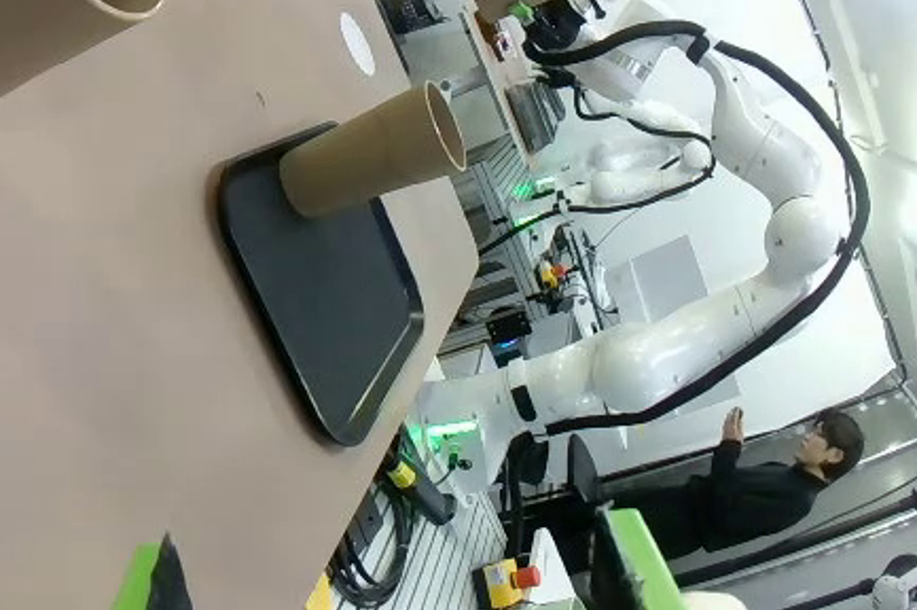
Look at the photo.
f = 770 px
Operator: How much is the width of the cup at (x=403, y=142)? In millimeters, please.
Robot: 71 millimeters
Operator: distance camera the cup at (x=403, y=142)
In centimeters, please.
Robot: 64.2 centimeters
